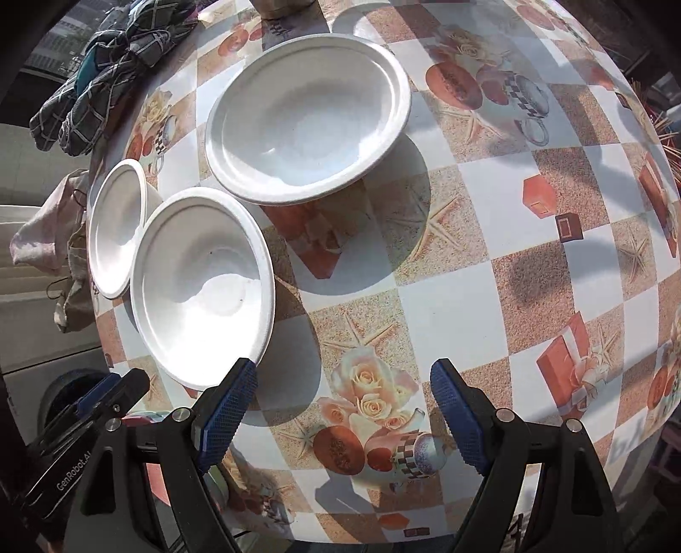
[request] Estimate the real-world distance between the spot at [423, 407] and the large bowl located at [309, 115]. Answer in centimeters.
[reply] 22.6
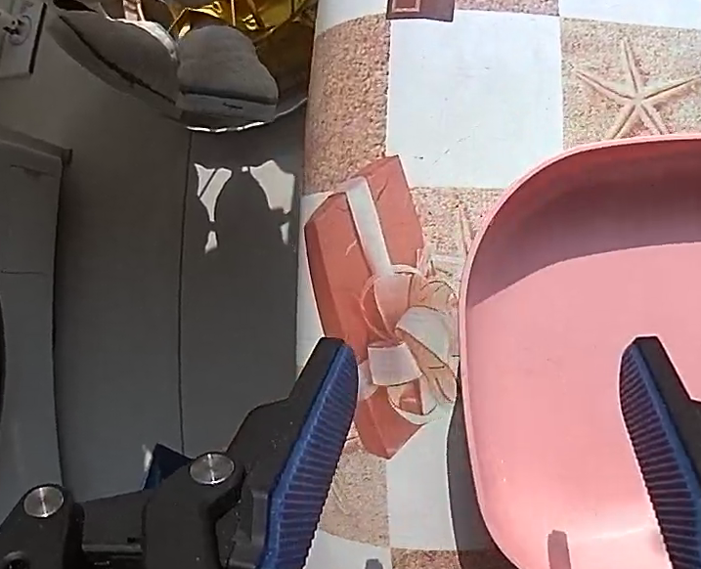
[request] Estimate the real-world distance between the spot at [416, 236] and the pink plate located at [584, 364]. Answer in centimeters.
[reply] 7.0
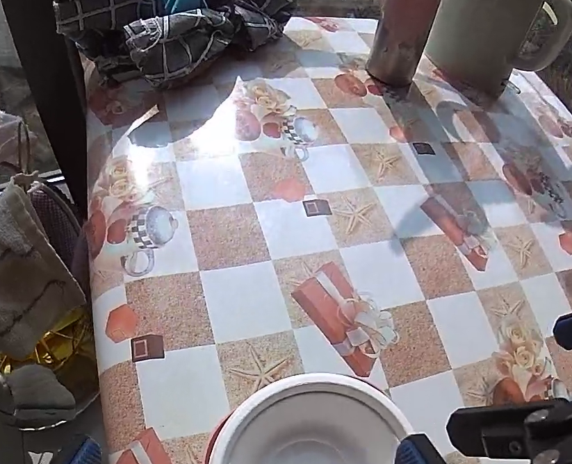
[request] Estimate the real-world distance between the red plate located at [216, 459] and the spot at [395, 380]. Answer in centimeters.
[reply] 16.9
